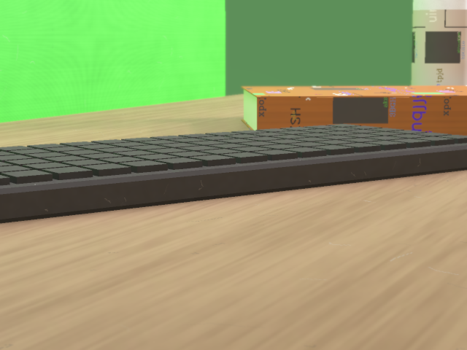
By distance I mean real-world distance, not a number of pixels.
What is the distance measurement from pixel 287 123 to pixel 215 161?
28.9 cm

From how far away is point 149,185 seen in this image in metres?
0.448

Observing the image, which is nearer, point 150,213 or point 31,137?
point 150,213

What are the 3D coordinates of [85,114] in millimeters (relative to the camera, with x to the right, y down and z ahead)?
(-140, -57, 982)

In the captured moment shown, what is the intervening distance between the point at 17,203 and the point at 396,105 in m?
0.416

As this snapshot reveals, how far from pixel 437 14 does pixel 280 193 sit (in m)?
0.504

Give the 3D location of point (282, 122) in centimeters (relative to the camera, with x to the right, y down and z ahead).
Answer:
(3.6, -3.8, 76.2)

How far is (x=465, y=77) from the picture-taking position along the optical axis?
94.7 cm

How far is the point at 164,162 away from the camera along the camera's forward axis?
471 millimetres

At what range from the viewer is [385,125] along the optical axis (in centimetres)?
76.8

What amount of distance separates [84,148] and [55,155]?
0.123 feet

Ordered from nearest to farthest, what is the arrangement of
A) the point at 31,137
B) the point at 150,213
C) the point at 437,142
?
the point at 150,213 < the point at 437,142 < the point at 31,137

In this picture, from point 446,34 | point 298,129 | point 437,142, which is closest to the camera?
point 437,142

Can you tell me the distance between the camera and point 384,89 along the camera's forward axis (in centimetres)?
86.1

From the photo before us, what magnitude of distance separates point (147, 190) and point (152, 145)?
0.318ft

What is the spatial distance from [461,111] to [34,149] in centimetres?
36.7

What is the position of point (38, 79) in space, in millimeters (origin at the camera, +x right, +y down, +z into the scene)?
(-197, -96, 1045)

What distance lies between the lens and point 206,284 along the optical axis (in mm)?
309

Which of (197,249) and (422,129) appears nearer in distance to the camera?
(197,249)

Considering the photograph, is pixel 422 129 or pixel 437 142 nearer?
pixel 437 142

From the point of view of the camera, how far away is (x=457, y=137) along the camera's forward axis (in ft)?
1.915

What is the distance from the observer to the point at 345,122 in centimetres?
76.5

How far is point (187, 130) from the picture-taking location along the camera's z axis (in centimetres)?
81.4
